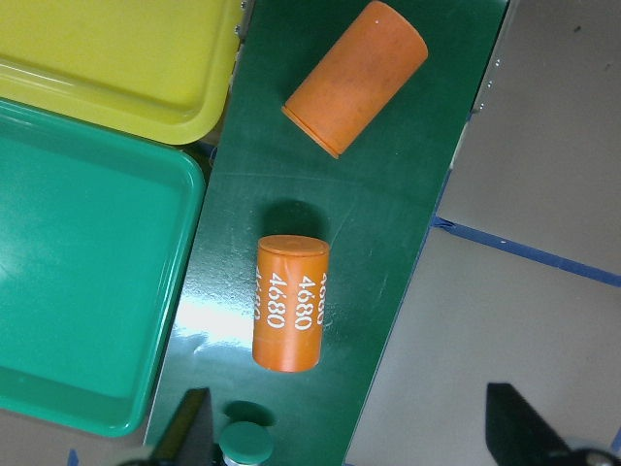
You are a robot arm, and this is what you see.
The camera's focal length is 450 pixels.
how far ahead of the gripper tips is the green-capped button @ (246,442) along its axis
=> 0.155 m.
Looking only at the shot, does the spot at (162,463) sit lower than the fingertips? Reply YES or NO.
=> YES.
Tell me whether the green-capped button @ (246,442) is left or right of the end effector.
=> Left.
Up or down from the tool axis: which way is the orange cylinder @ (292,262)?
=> Up.
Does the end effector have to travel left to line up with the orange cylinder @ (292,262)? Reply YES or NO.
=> YES.
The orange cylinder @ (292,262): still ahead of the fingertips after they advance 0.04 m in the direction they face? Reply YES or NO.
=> YES.
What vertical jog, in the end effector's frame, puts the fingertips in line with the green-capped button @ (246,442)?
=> Down 0.112 m.
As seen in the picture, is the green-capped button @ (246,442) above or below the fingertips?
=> Below.
